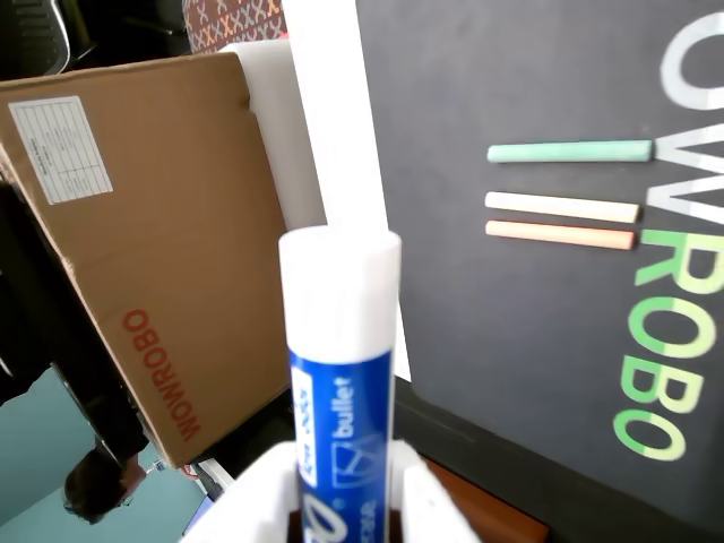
Q: How far is the cardboard box at pixel 158,248 to the spot at 131,335?
A: 8.4 cm
Q: What is the true 3D distance from the spot at 136,236 to the spot at 459,396?
A: 32.4 cm
Q: Do you think the cardboard box at pixel 158,248 or the spot at 206,431 is closer to the camera?
A: the cardboard box at pixel 158,248
